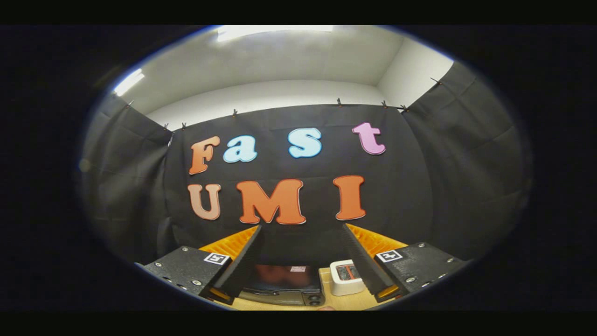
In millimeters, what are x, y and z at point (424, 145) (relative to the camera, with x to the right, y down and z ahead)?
(951, -258, 894)

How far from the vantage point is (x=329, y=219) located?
742 millimetres

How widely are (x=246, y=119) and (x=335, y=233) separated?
0.99 meters

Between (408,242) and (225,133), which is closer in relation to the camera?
(408,242)

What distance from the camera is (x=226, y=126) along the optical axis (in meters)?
0.94

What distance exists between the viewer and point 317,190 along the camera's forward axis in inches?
30.88

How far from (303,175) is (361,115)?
64.4 centimetres

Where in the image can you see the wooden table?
(340, 303)

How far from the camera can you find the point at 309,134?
87.9 centimetres

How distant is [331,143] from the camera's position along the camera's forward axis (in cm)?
86.3

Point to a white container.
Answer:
(346, 277)

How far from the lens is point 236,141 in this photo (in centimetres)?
88.7

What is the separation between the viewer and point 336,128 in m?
0.90

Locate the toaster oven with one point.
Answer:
(285, 283)

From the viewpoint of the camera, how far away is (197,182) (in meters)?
0.83

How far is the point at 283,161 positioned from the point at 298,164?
0.09 m

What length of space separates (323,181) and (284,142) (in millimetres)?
350

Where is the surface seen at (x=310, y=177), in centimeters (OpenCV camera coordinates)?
(3.9, 1.8, 80.5)
